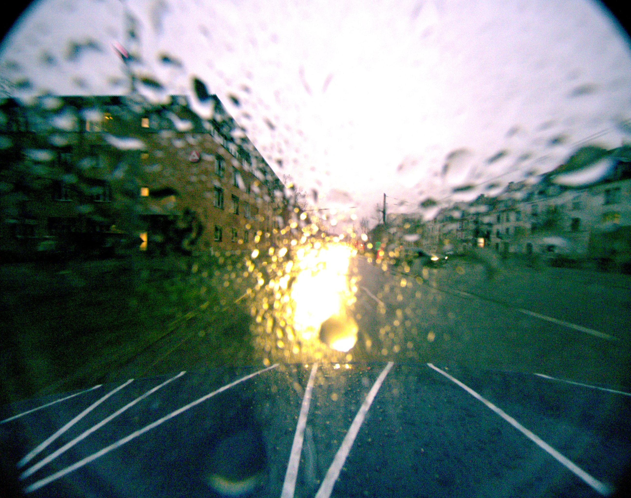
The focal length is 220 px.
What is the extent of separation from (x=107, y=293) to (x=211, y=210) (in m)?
15.6

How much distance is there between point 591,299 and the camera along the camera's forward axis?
6.96m

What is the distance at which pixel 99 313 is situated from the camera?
168 inches

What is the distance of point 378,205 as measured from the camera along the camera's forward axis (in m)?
33.1

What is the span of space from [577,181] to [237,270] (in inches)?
2052

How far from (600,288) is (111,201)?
3274cm

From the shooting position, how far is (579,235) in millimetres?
34759

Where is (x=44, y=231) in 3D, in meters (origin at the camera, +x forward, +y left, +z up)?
(20.72, 25.46, 1.91)

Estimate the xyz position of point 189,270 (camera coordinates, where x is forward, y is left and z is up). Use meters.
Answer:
(11.54, 6.61, -1.00)

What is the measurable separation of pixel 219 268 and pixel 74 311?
344 inches

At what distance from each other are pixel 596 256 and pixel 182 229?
54674 millimetres

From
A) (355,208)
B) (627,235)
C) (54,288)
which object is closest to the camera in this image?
(54,288)

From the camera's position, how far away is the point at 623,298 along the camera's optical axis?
7037 mm

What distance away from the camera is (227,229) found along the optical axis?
77.9 ft

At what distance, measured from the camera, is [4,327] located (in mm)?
3463

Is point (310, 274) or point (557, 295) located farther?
point (310, 274)

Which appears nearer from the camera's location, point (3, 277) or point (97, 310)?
point (97, 310)

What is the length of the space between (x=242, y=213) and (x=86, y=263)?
15900 millimetres

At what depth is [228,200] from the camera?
935 inches

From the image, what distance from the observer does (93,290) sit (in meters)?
6.52

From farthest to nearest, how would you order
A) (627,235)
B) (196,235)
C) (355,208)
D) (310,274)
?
(627,235), (355,208), (196,235), (310,274)

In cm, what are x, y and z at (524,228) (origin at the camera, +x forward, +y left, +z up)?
(4497, -4216, 456)

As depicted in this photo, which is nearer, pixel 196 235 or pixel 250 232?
pixel 196 235
